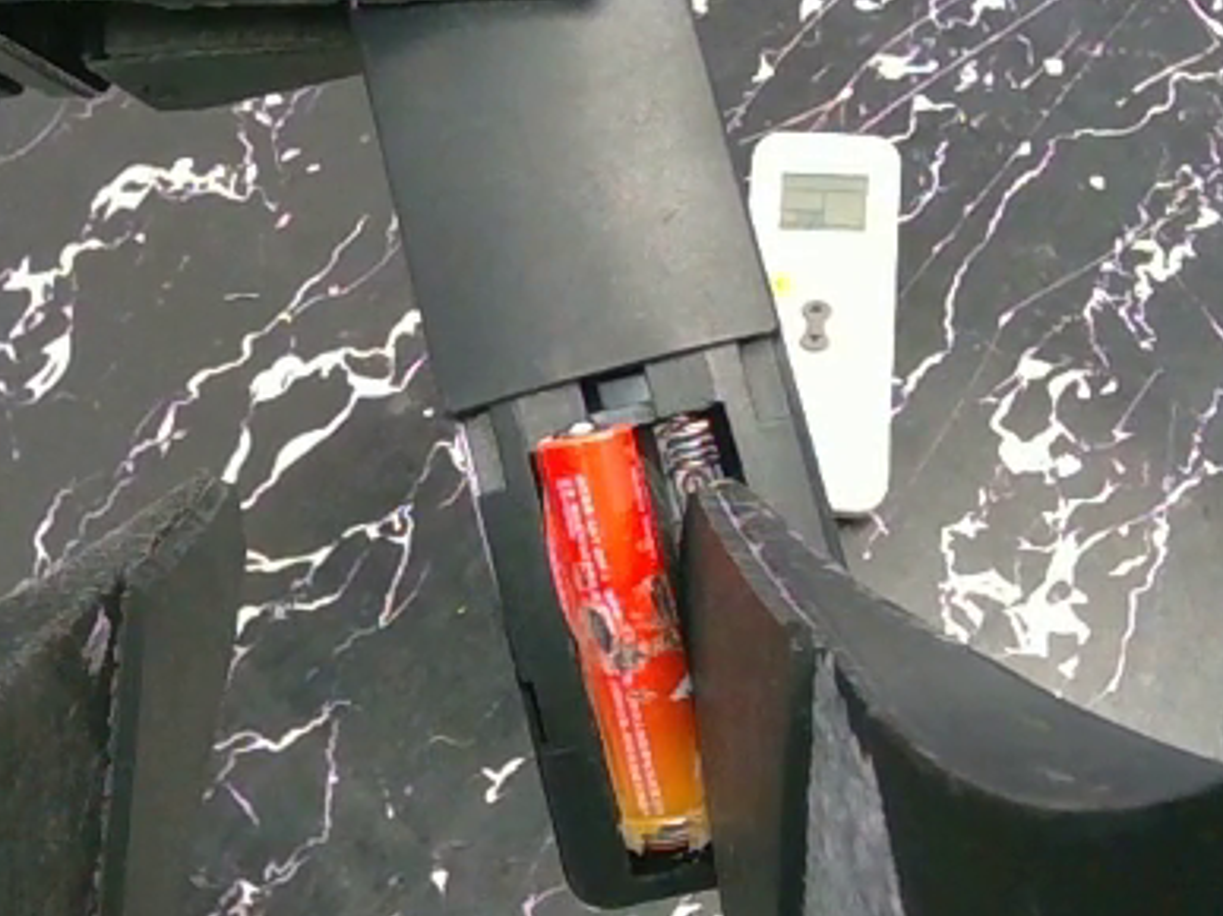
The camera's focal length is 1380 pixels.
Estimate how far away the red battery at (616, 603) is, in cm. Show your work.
Physical span: about 4.3 cm
Edges: (580, 427), (668, 854)
Span in the image = sqrt((668 - 580)^2 + (854 - 427)^2) = 436 px
Distance from the camera = focal length * physical span / span in the image = 1380 * 4.3 / 436 = 13.6 cm
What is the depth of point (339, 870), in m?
0.420
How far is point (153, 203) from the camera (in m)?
0.526
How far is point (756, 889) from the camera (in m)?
0.104
